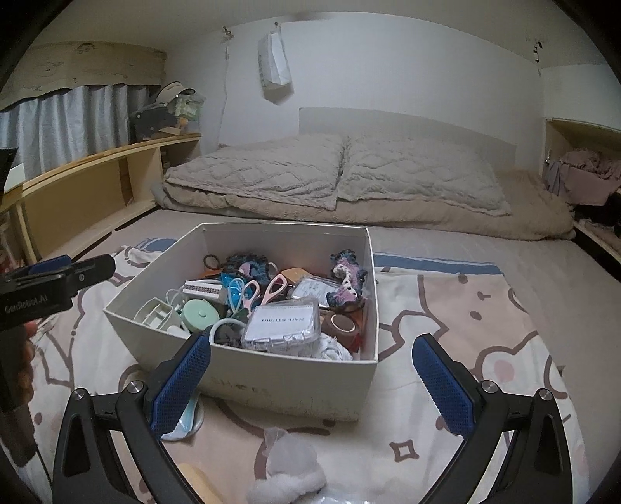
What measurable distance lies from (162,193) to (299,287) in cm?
87.2

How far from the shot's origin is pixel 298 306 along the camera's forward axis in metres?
0.244

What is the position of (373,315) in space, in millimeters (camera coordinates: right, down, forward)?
(58, 46, 217)

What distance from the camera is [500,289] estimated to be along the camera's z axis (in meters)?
0.371

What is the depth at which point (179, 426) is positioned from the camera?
0.605 ft

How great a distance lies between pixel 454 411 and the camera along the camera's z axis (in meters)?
0.063

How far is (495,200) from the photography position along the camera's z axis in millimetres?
680

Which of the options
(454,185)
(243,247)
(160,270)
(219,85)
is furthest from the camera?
(219,85)

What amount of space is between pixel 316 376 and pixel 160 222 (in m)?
0.851

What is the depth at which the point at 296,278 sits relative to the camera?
1.293ft

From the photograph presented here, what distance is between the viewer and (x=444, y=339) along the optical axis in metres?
0.302

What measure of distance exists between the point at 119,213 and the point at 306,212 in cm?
87.7

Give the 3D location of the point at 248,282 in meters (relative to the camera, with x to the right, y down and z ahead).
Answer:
(-0.094, 0.024, 0.347)

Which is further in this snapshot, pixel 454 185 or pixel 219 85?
pixel 219 85

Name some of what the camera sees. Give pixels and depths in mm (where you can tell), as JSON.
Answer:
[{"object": "white cotton-like wad", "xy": [289, 471]}, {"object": "cloth", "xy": [466, 310], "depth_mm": 350}, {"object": "box", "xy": [287, 380], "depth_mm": 183}]

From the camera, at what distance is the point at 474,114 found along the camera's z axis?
2.627ft

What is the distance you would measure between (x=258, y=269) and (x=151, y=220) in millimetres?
685

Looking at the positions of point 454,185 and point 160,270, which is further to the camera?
point 454,185
